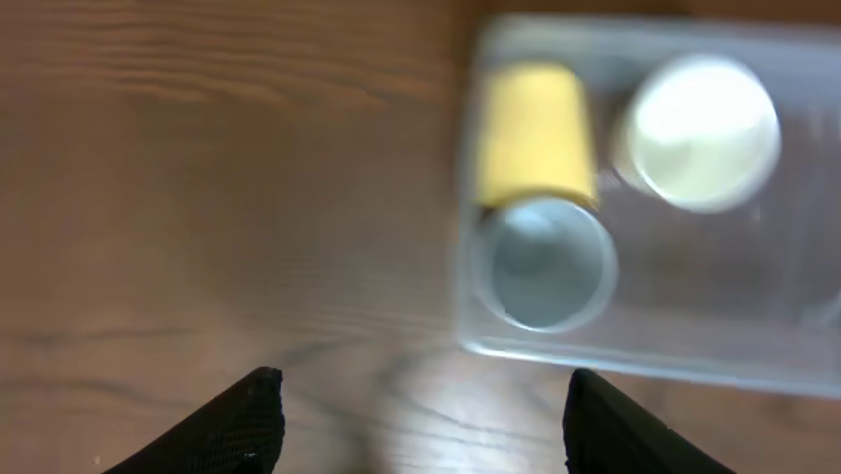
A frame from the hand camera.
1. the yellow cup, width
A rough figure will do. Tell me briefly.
Around 3 inches across.
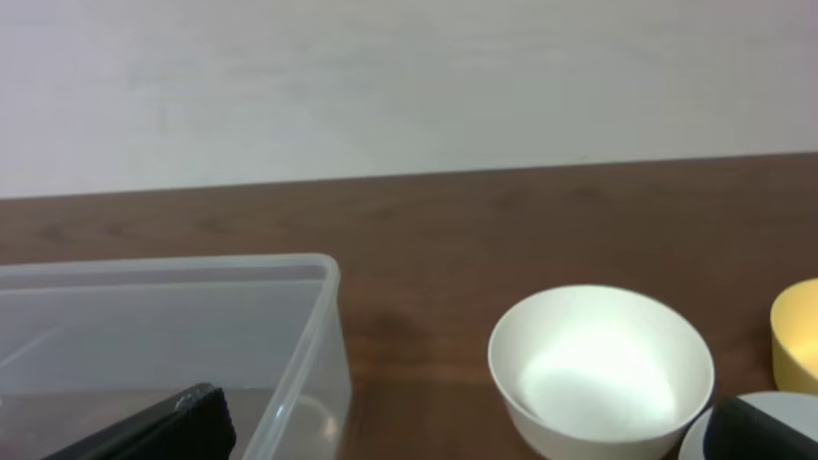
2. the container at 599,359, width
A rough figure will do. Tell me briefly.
Around 5 inches across.
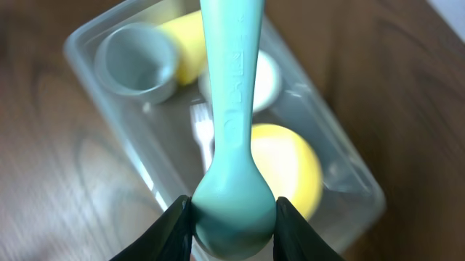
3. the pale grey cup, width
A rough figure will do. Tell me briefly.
Around 3 inches across.
